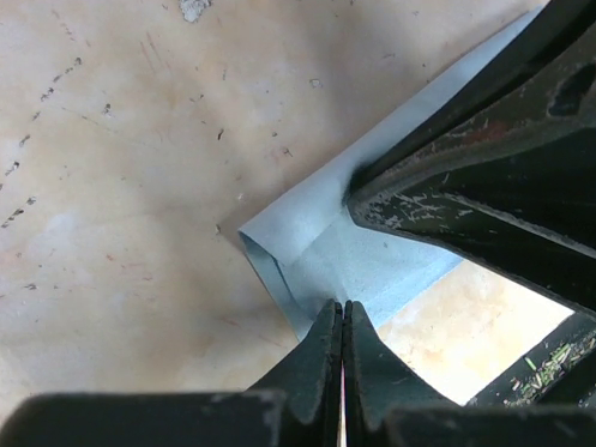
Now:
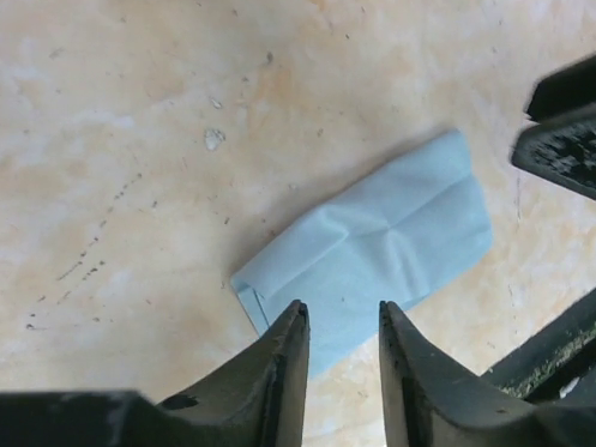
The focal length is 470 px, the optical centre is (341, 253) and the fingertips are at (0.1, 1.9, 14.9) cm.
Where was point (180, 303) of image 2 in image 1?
[158, 258]
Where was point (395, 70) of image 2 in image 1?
out of view
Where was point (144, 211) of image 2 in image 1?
[91, 119]
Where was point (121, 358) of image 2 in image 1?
[77, 341]
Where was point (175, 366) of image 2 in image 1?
[157, 347]
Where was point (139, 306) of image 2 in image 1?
[97, 264]
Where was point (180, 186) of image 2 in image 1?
[145, 79]
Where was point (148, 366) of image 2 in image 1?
[117, 349]
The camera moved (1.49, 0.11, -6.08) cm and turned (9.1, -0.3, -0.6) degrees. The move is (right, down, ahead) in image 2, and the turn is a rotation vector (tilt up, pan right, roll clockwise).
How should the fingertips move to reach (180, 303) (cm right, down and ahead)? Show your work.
Match in image 1: (158, 258)
Lens distortion: small
Without the rotation = (158, 258) rotated by (-9.1, 0.3, 0.6) degrees = (158, 331)
Shift in y = 331 - 303 = 28 px
Pixels from centre = 331 - 253 = 78 px
Depth = (focal length * move down - pixels from centre * move ahead) / shift = (470 * 0.11 - 78 * (-6.08)) / 28 = (51.7 - (-474.24)) / 28 = 525.94 / 28 = 18.8 cm
Right of the camera = (x - centre x) * depth / focal length = (180 - 341) * 18.8 / 470 = -6.4 cm
Down from the camera = (y - centre y) * depth / focal length = (303 - 253) * 18.8 / 470 = 2.0 cm
From the fingertips = (right, down, depth) - fingertips = (-6.4, 2.0, 18.8) - (0.1, 1.9, 14.9) = (-6.5, 0.1, 3.9) cm
Between the fingers? no
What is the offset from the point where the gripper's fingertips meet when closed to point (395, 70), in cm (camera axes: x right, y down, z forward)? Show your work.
Match in image 1: out of view, so can't triangulate
Depth by eye: about 22.9 cm
Right of the camera = (x - centre x) * depth / focal length = (395 - 341) * 22.9 / 470 = 2.6 cm
Down from the camera = (y - centre y) * depth / focal length = (70 - 253) * 22.9 / 470 = -8.9 cm
From the fingertips = (right, down, depth) - fingertips = (2.6, -8.9, 22.9) - (0.1, 1.9, 14.9) = (2.5, -10.8, 8.0) cm
Between the fingers? no
